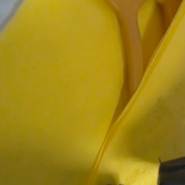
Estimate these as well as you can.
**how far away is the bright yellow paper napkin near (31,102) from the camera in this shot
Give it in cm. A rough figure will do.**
7 cm

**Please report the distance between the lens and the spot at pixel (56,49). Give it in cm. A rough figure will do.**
7 cm

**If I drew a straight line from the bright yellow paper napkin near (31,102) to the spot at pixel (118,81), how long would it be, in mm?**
39 mm

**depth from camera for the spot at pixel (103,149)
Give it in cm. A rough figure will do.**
9 cm

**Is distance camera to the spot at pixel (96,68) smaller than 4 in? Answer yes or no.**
yes

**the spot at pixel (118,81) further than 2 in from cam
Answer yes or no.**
yes

